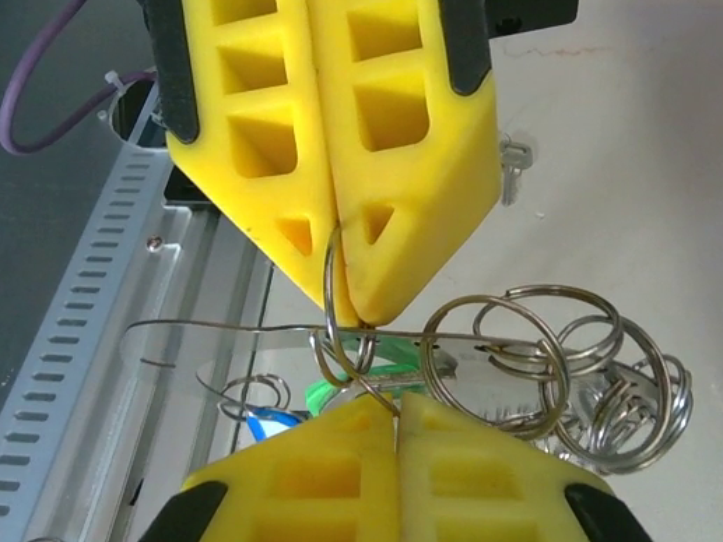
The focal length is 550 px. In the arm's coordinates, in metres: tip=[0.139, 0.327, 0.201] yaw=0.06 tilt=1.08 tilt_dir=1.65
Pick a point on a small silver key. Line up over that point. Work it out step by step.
Small silver key: pixel (518, 157)
Where the gripper would land: (404, 538)
Gap right in the picture ≈ 0.079 m
Gap up in the picture ≈ 0.229 m
Picture right, in the arm's axes = (cos(yaw), sin(yaw)) = (cos(0.06), sin(0.06)) = (0.998, 0.060)
Picture up, in the arm's axes = (-sin(yaw), cos(yaw)) = (-0.060, 0.998)
Move = gap right × picture right + gap up × picture up = 0.079 × (0.998, 0.060) + 0.229 × (-0.060, 0.998) = (0.065, 0.233) m
Target = tip + move = (0.139, 0.327) + (0.065, 0.233) = (0.204, 0.560) m
Distance to move = √(0.065² + 0.233²) = 0.242 m
Already lined up (within 0.02 m)? 0.242 ≥ 0.02, so no
